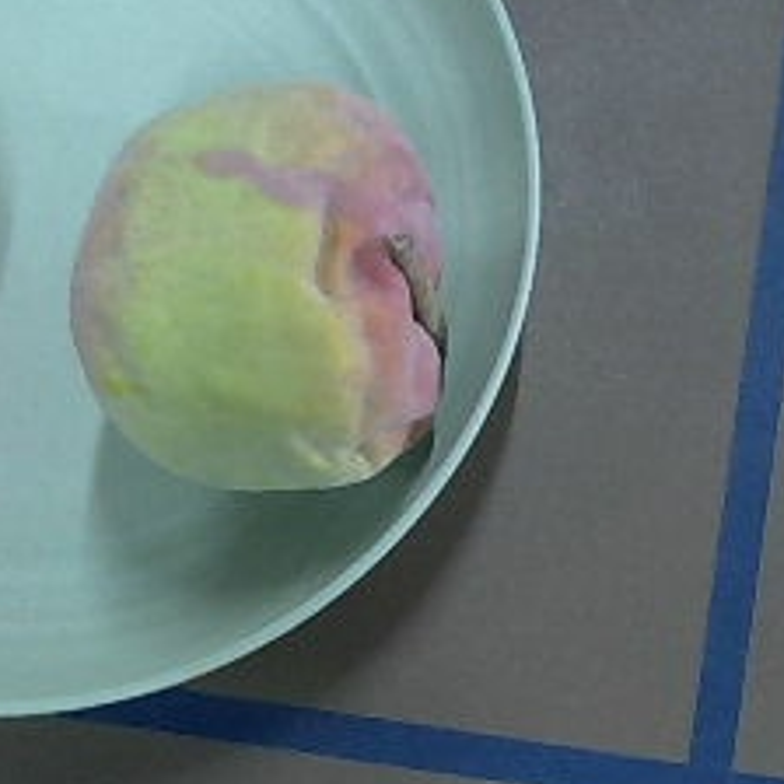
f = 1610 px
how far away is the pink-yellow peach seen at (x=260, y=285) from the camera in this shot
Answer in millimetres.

Its depth is about 301mm.

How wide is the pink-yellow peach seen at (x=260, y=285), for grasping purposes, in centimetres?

My estimate is 7.3cm.

